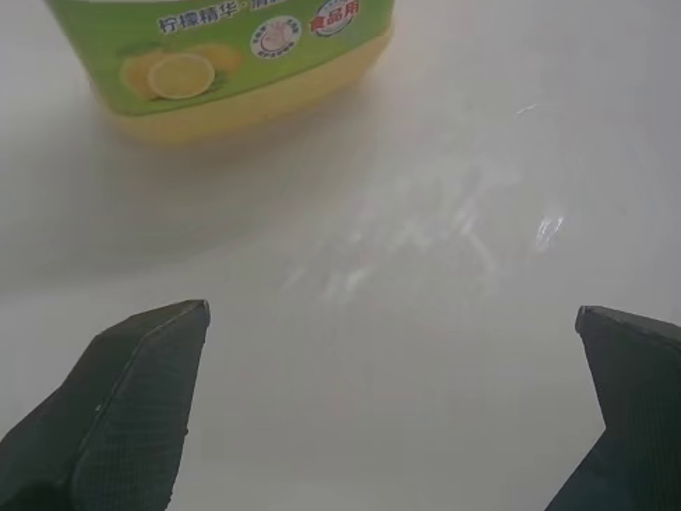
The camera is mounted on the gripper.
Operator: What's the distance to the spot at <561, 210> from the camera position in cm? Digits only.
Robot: 27.1
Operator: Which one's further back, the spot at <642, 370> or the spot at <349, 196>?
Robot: spot at <349, 196>
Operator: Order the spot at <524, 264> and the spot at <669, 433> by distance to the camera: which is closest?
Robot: spot at <669, 433>
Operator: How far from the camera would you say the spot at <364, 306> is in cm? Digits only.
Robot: 25.4
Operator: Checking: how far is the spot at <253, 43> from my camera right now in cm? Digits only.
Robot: 23.6
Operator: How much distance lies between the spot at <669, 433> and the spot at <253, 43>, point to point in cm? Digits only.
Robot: 21.6
